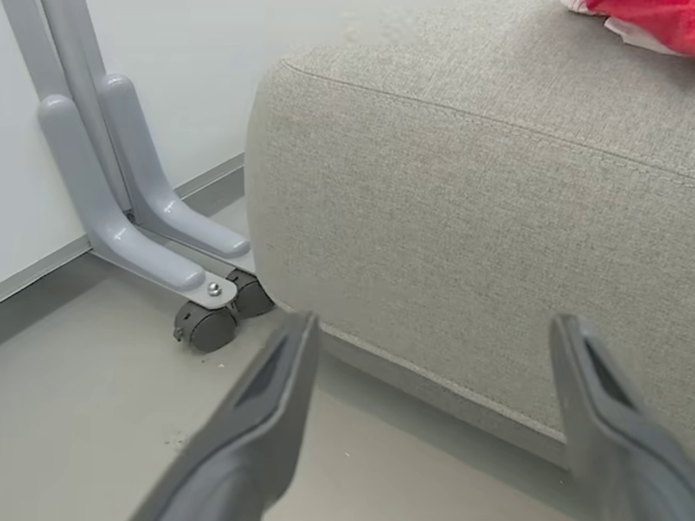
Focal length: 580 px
- how far away is the point at x=285, y=205 from the camera in this shot
a) 85.9 cm
b) 46.5 cm
- b
- how far away is the point at x=30, y=291 from the camera in this shot
a) 74.4 cm
b) 15.7 cm
c) 34.2 cm
- a
- how far away is the point at x=585, y=406 from the camera in this shot
a) 0.9 cm
b) 3.9 cm
c) 8.1 cm
d) 1.9 cm
- c
- how far away is the point at x=101, y=391 from the camera in this shot
a) 61.8 cm
b) 33.9 cm
- a
- how far away is the point at x=458, y=446 from the camera in this shot
a) 22.0 cm
b) 54.3 cm
c) 34.6 cm
d) 85.2 cm
- b
- how far away is the point at x=152, y=340 from the camera in this shot
a) 67.2 cm
b) 47.7 cm
c) 33.9 cm
- a
